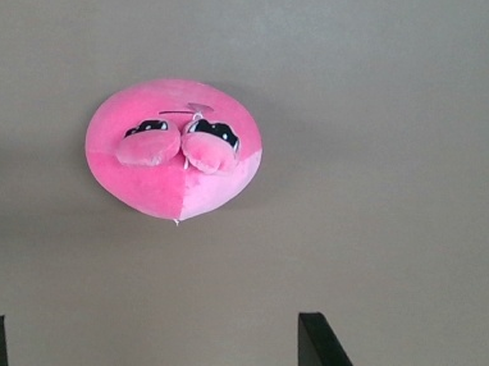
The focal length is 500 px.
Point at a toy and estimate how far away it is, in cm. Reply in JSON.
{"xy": [173, 143], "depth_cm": 43.2}
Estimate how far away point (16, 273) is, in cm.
64.7
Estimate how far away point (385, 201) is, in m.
0.624
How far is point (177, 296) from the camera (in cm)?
64.7
